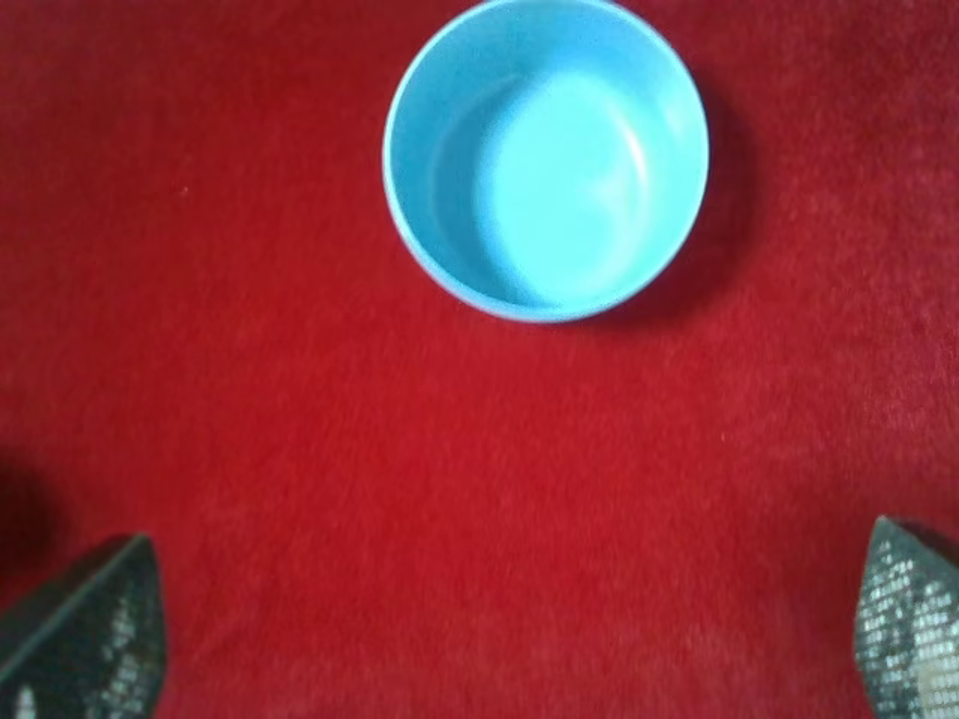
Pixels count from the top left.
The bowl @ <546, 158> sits 28.1 centimetres from the gripper's fingertips.
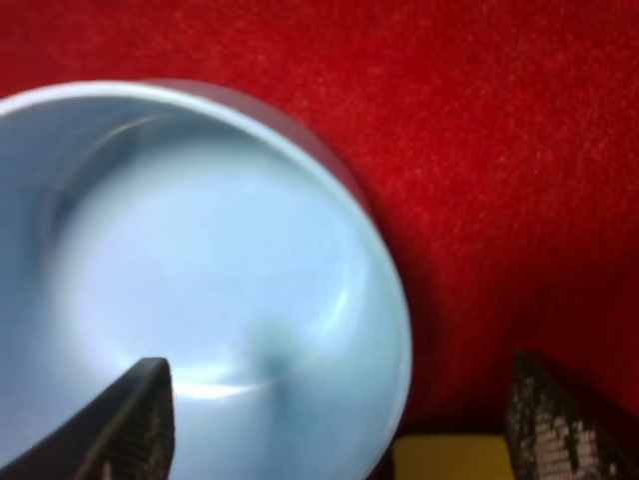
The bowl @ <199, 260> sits 6.9 centimetres from the gripper's fingertips.
